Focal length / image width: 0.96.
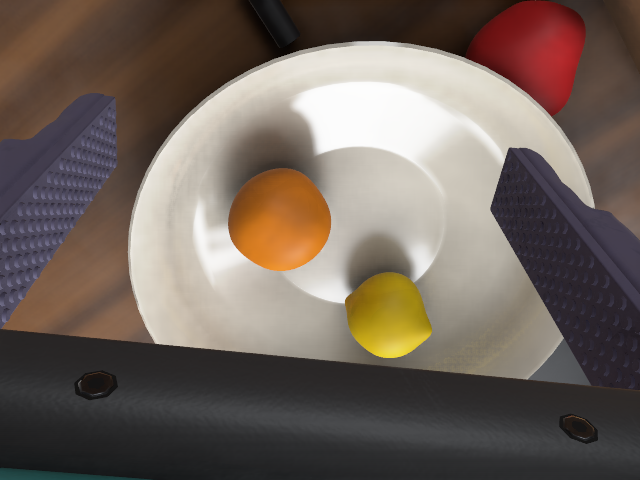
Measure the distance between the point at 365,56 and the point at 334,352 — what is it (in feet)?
0.592

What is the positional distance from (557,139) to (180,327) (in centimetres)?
20.5

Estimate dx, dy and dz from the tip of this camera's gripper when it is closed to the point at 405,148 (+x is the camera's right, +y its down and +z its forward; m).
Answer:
(0.046, -0.018, 0.104)

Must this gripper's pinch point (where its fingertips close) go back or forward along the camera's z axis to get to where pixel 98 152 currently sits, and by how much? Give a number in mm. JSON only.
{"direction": "back", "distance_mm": 23}

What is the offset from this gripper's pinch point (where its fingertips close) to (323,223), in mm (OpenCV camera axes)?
(4, 21, 80)

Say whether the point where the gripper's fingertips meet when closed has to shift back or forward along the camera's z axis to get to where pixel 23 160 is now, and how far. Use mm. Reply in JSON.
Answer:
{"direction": "back", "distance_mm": 63}

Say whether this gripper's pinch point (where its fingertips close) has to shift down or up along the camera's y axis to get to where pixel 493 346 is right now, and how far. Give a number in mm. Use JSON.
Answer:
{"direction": "down", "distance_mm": 88}

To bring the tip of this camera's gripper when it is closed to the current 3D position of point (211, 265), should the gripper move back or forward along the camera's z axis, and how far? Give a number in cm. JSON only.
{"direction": "forward", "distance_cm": 12.7}

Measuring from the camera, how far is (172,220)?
12.03 inches

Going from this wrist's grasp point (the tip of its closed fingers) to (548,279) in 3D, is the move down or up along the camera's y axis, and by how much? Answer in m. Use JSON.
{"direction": "down", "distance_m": 0.039}

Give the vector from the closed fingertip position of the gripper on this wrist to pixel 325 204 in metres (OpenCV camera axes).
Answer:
(0.005, 0.011, 0.087)

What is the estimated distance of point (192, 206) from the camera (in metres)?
0.312

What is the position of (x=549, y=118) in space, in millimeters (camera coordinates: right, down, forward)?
(95, -50, 254)

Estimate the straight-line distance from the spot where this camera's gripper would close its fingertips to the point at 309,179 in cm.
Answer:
9.2

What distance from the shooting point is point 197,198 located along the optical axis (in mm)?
311

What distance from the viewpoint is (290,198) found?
28.1 cm

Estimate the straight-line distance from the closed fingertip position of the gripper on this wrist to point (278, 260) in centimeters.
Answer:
9.2

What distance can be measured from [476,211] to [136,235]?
173 millimetres

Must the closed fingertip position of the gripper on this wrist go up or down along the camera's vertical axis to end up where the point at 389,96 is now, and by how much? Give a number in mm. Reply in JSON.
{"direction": "up", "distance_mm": 39}

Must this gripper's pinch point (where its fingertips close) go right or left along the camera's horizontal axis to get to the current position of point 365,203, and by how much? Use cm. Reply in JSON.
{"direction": "right", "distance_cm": 2.7}
